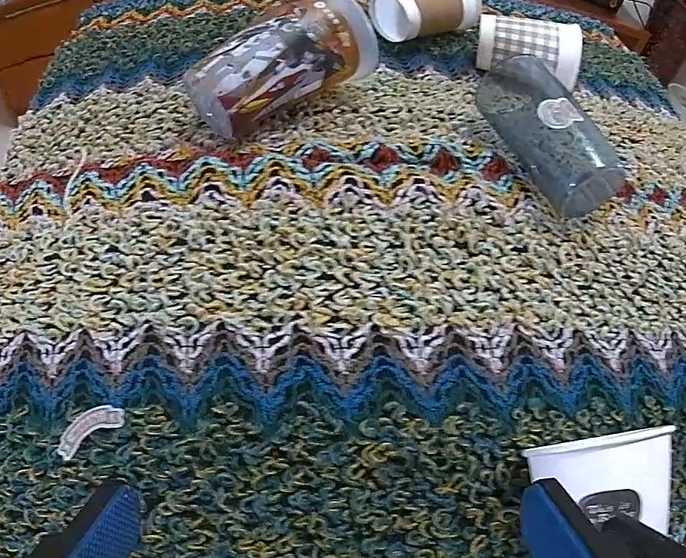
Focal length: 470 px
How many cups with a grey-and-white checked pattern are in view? There is one cup with a checked pattern.
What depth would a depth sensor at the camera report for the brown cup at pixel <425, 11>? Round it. 36 centimeters
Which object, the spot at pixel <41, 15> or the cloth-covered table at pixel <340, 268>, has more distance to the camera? the spot at pixel <41, 15>
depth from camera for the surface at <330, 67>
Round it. 30 centimeters
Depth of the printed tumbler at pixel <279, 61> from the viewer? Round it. 27 centimeters
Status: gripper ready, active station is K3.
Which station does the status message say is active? The active station is K3.
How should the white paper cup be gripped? Gently, to avoid crushing it
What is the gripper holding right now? Nothing
